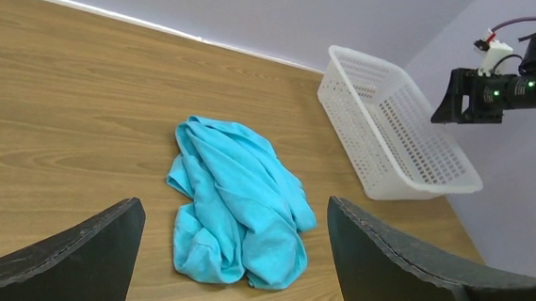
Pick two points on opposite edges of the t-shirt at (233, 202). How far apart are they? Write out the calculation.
True span ≈ 16.8 cm
Edges: (190, 198), (312, 211)
Apparent span = √((312 − 190)² + (211 − 198)²) = 123 px
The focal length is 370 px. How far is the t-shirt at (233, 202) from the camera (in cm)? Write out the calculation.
Distance = focal length × true span / apparent span = 370 × 16.8 / 123 = 50.5 cm
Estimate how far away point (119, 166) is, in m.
0.465
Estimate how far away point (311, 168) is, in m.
0.650
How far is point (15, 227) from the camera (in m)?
0.365
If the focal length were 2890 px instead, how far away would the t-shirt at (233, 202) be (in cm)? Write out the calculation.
Distance = focal length × true span / apparent span = 2890 × 16.8 / 123 = 394.7 cm
